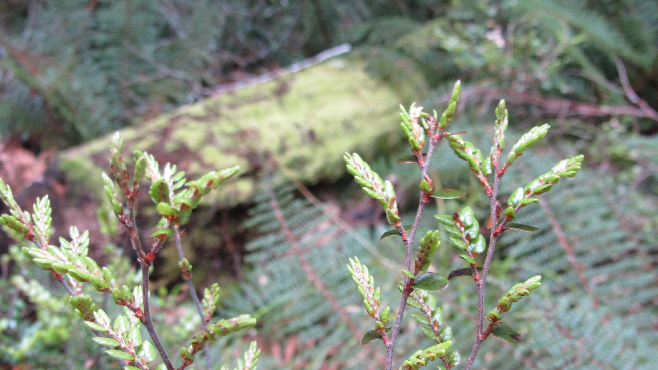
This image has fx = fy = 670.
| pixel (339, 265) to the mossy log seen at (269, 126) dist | 0.92 m |
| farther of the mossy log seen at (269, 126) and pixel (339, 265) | the mossy log seen at (269, 126) |
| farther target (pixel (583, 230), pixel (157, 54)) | pixel (157, 54) |
